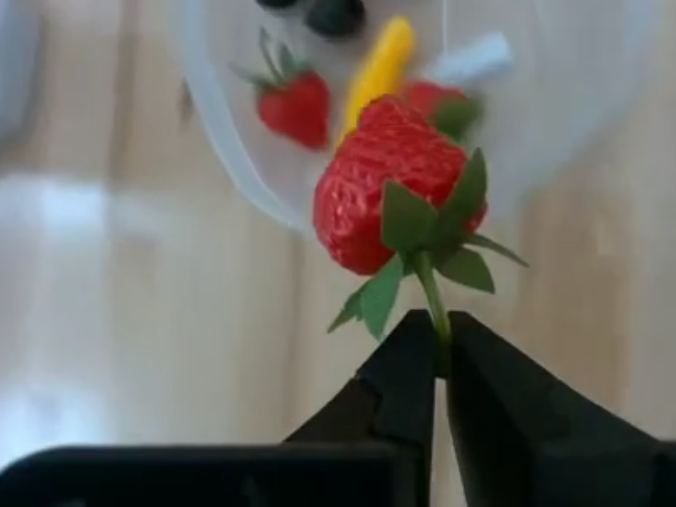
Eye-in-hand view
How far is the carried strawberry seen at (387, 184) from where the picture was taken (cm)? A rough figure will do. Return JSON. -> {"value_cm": 12}
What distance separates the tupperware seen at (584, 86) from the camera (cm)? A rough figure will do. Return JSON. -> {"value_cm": 24}
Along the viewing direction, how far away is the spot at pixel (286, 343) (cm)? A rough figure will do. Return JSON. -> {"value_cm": 28}
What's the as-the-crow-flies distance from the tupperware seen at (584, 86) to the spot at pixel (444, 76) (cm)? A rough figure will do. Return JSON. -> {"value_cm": 7}
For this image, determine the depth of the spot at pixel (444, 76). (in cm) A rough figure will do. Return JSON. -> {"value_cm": 26}
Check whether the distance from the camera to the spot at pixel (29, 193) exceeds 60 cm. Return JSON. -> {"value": false}
